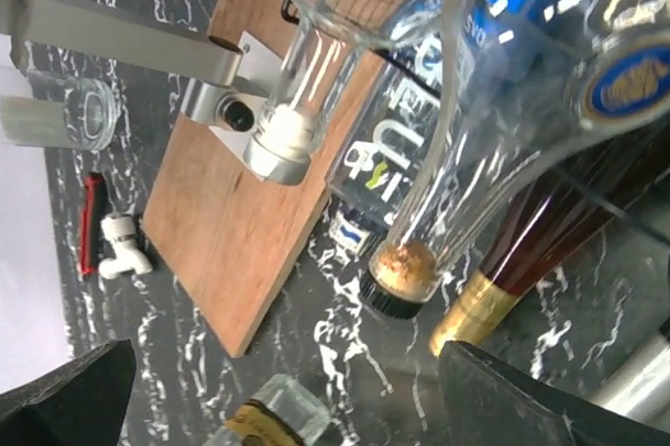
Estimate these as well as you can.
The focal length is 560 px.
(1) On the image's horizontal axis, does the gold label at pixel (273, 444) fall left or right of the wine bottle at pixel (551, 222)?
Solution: left
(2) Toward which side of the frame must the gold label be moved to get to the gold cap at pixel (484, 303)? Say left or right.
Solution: right
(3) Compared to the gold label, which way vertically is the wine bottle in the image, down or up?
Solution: up
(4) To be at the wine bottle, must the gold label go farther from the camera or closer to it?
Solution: closer
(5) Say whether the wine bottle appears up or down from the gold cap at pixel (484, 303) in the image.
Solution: up
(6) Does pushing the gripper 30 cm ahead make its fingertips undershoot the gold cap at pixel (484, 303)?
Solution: no
